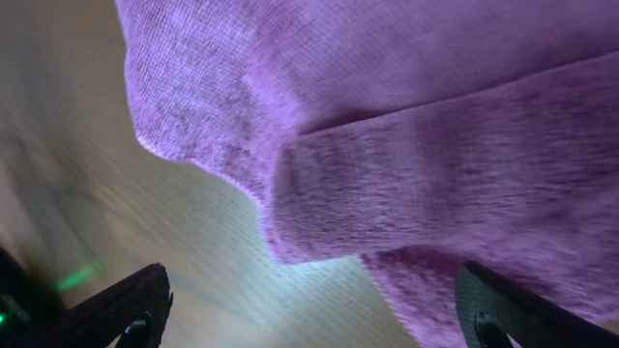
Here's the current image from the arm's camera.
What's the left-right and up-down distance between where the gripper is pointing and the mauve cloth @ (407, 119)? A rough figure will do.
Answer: Right: 33 millimetres and up: 44 millimetres.
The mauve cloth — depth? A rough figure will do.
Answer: 104 millimetres.
